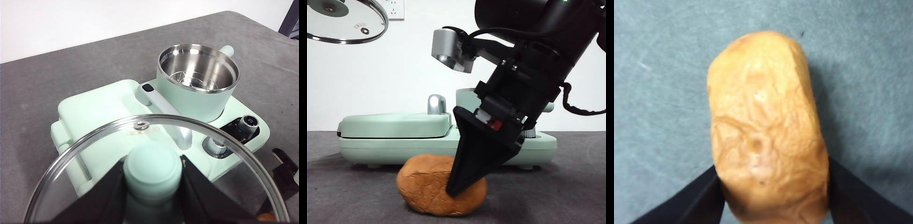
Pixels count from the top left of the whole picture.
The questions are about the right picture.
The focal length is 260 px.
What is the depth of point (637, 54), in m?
0.168
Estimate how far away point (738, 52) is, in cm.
10.7
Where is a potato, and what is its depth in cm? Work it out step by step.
Position in the image: (765, 135)
Edge pixels: (712, 146), (819, 121)
Apparent span = sqrt((819 - 712)^2 + (146 - 121)^2) = 110 px
True span: about 4.2 cm
Depth = focal length * true span / apparent span = 260 * 4.2 / 110 = 9.9 cm
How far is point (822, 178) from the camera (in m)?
0.097
